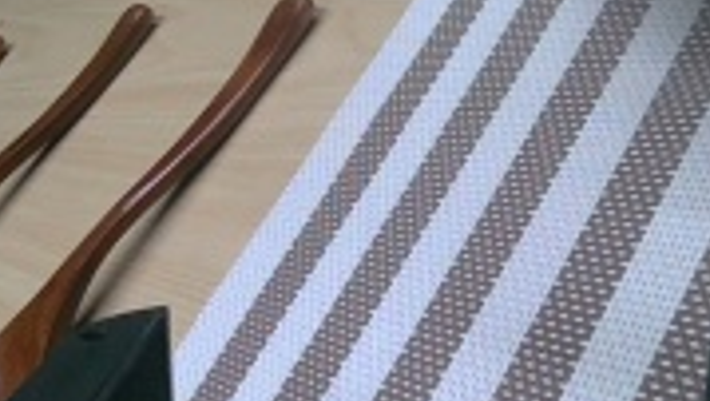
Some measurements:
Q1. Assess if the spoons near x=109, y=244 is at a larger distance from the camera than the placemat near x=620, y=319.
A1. yes

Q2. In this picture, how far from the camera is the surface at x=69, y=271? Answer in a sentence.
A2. The distance between the camera and the surface at x=69, y=271 comes out to 21.8cm.

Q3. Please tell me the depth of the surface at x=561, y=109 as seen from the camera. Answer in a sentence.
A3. In camera coordinates, the surface at x=561, y=109 has a depth of 17.6cm.

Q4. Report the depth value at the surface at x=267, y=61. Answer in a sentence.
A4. The distance between the camera and the surface at x=267, y=61 comes out to 24.8cm.

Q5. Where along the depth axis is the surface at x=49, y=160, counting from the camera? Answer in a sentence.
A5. The surface at x=49, y=160 is at a depth of 30.3cm.

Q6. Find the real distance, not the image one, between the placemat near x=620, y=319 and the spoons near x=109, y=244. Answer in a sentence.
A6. distance from the placemat near x=620, y=319 to the spoons near x=109, y=244 is roughly 13.8cm

